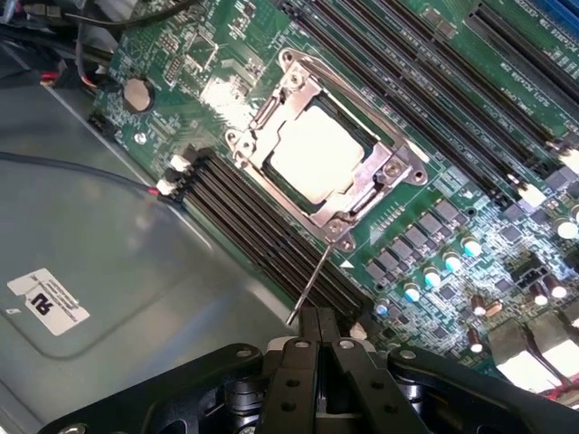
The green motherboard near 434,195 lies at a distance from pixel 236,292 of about 12.9 centimetres.
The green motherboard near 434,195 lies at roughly 18.6 centimetres from the camera.
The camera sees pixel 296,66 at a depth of 18.6 centimetres.
